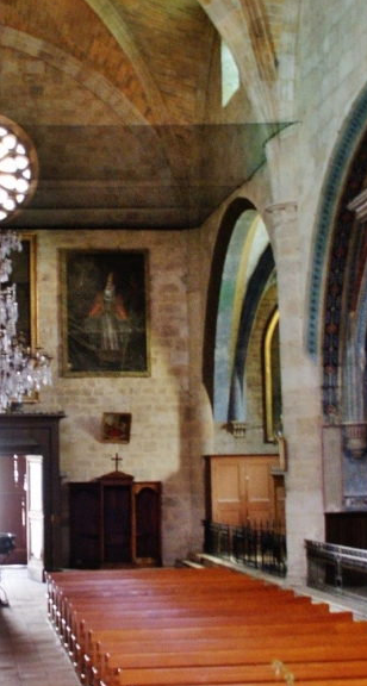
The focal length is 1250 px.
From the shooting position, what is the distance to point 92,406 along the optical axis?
23.0 meters

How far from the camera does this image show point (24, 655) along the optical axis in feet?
43.2

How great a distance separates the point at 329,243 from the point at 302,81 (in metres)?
2.24

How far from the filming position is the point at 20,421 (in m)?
21.7

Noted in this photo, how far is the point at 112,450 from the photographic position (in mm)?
22962

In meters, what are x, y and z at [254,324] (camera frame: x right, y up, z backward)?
(1.26, 0.34, -22.43)

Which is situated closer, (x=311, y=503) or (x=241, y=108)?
(x=311, y=503)

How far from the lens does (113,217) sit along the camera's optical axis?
23227 mm

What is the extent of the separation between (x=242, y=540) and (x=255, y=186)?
601cm

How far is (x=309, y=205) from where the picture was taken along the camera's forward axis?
51.7 feet

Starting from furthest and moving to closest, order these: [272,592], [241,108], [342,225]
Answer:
[241,108], [342,225], [272,592]

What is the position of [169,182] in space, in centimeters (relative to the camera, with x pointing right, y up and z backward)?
(-26, 296, -2291)

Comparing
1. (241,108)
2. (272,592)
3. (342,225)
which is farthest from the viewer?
(241,108)

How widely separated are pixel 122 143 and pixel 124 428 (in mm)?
5278

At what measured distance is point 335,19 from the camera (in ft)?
47.7

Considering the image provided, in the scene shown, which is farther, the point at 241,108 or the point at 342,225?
the point at 241,108

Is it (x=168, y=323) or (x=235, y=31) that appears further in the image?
(x=168, y=323)

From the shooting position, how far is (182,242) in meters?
23.7

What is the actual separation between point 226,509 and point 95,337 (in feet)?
13.1

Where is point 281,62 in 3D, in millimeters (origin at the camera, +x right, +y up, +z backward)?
(1284, 3680, -16337)

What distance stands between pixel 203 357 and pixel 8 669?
36.3 ft

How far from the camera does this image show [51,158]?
23634 mm

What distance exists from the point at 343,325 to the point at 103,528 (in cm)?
854
